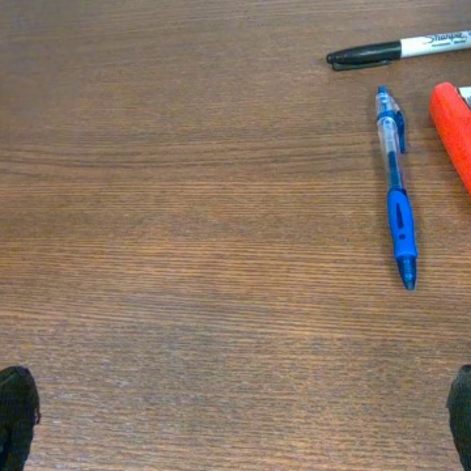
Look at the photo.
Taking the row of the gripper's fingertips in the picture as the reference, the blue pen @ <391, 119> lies above it.
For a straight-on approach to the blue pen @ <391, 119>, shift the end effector 88 mm to the right and 22 mm up.
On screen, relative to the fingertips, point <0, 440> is lower.
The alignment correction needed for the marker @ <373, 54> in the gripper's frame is 87 mm to the right and 56 mm up.
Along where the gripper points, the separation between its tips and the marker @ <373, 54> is 251 mm.
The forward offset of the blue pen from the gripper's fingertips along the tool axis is 194 mm.
